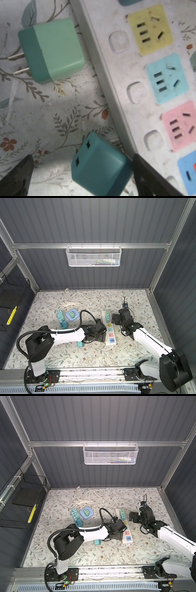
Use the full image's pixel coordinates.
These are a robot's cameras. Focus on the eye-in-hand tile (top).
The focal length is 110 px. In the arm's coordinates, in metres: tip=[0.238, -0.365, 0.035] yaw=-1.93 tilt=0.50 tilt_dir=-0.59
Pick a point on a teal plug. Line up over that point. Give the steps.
Teal plug: at (98, 168)
Spot straight below the gripper: (81, 161)
Gap right in the image ~ 0.014 m
Gap up in the image ~ -0.004 m
Image right, in the arm's axes = (cos(yaw), sin(yaw)) = (cos(-1.93), sin(-1.93)) = (-0.352, -0.936)
Image up, in the arm's axes = (-sin(yaw), cos(yaw)) = (0.936, -0.352)
Move = gap right * image right + gap up * image up = 0.014 * (-0.352, -0.936) + (-0.004) * (0.936, -0.352) = (-0.009, -0.012) m
Goal = tip + move = (0.238, -0.365) + (-0.009, -0.012) = (0.229, -0.377) m
Length of the move = sqrt((-0.009)**2 + (-0.012)**2) = 0.015 m
Lined up already (within 0.02 m)? 0.015 < 0.02, so yes
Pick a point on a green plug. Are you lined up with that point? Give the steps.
Green plug: at (54, 50)
Spot straight below the gripper: (81, 161)
Gap right in the image ~ -0.023 m
Gap up in the image ~ 0.086 m
Image right, in the arm's axes = (cos(yaw), sin(yaw)) = (cos(-1.93), sin(-1.93)) = (-0.352, -0.936)
Image up, in the arm's axes = (-sin(yaw), cos(yaw)) = (0.936, -0.352)
Move = gap right * image right + gap up * image up = -0.023 * (-0.352, -0.936) + 0.086 * (0.936, -0.352) = (0.089, -0.009) m
Goal = tip + move = (0.238, -0.365) + (0.089, -0.009) = (0.327, -0.374) m
Length of the move = sqrt(0.089**2 + (-0.009)**2) = 0.089 m
Lined up (within 0.02 m)? 0.089 >= 0.02, so no
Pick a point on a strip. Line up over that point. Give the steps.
Strip: at (115, 68)
Spot straight below the gripper: (81, 161)
Gap right in the image ~ 0.028 m
Gap up in the image ~ 0.074 m
Image right, in the arm's axes = (cos(yaw), sin(yaw)) = (cos(-1.93), sin(-1.93)) = (-0.352, -0.936)
Image up, in the arm's axes = (-sin(yaw), cos(yaw)) = (0.936, -0.352)
Move = gap right * image right + gap up * image up = 0.028 * (-0.352, -0.936) + 0.074 * (0.936, -0.352) = (0.059, -0.052) m
Goal = tip + move = (0.238, -0.365) + (0.059, -0.052) = (0.297, -0.417) m
Length of the move = sqrt(0.059**2 + (-0.052)**2) = 0.079 m
Lined up already (within 0.02 m)? 0.079 >= 0.02, so no
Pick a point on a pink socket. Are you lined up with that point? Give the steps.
Pink socket: at (181, 125)
Spot straight below the gripper: (81, 161)
Gap right in the image ~ 0.090 m
Gap up in the image ~ 0.028 m
Image right, in the arm's axes = (cos(yaw), sin(yaw)) = (cos(-1.93), sin(-1.93)) = (-0.352, -0.936)
Image up, in the arm's axes = (-sin(yaw), cos(yaw)) = (0.936, -0.352)
Move = gap right * image right + gap up * image up = 0.090 * (-0.352, -0.936) + 0.028 * (0.936, -0.352) = (-0.005, -0.094) m
Goal = tip + move = (0.238, -0.365) + (-0.005, -0.094) = (0.233, -0.459) m
Length of the move = sqrt((-0.005)**2 + (-0.094)**2) = 0.094 m
Lined up (within 0.02 m)? 0.094 >= 0.02, so no
